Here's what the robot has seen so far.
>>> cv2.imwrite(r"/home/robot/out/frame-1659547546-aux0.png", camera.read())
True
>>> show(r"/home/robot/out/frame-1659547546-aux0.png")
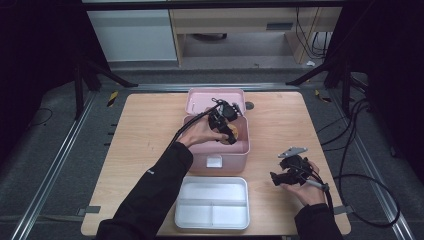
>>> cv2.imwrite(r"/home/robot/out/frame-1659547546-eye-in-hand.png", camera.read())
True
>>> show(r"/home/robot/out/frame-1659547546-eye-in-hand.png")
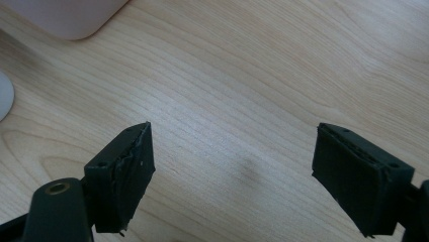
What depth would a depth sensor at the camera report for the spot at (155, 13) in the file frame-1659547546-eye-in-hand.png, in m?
0.163 metres
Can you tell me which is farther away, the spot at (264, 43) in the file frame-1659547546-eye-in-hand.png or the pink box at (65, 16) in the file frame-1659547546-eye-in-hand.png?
the spot at (264, 43) in the file frame-1659547546-eye-in-hand.png
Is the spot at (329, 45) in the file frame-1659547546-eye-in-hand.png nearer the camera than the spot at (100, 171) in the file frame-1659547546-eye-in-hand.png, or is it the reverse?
the spot at (100, 171) in the file frame-1659547546-eye-in-hand.png
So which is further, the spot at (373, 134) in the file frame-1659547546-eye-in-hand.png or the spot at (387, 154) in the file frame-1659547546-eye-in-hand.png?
the spot at (373, 134) in the file frame-1659547546-eye-in-hand.png
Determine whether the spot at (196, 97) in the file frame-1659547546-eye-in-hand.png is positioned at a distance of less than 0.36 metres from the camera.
yes
